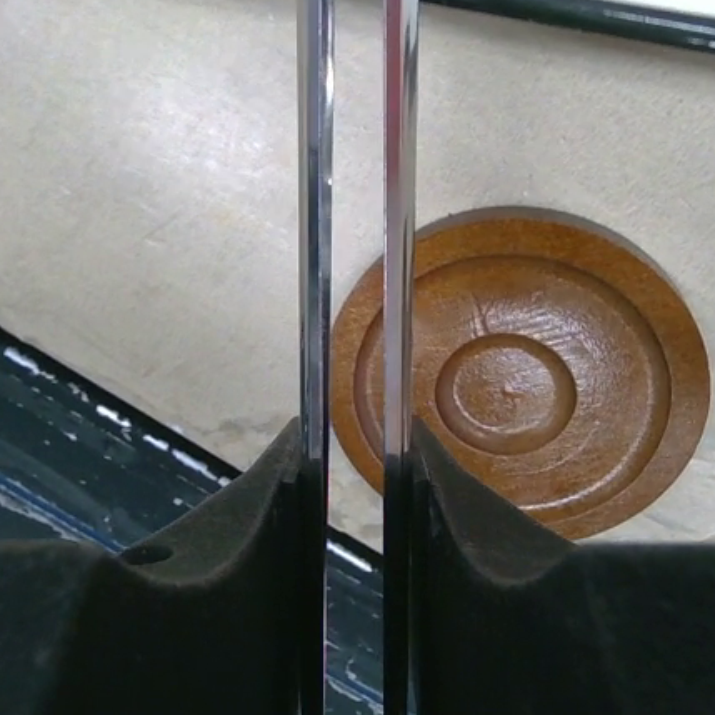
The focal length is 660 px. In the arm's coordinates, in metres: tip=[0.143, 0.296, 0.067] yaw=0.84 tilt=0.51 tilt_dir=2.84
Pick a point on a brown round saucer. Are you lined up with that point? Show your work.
Brown round saucer: at (562, 367)
Where the gripper would land: (393, 347)
Gap right in the picture: about 0.049 m
Gap up in the picture: about -0.003 m
Picture right, in the arm's axes = (cos(yaw), sin(yaw)) = (cos(0.84), sin(0.84)) = (0.667, 0.745)
Picture up, in the arm's axes = (-sin(yaw), cos(yaw)) = (-0.745, 0.667)
Move = gap right * picture right + gap up * picture up = 0.049 * (0.667, 0.745) + (-0.003) * (-0.745, 0.667) = (0.035, 0.035) m
Goal = tip + move = (0.143, 0.296) + (0.035, 0.035) = (0.178, 0.331) m
Distance to move = sqrt(0.035^2 + 0.035^2) = 0.049 m
Lined up (within 0.02 m)? 0.049 >= 0.02, so no
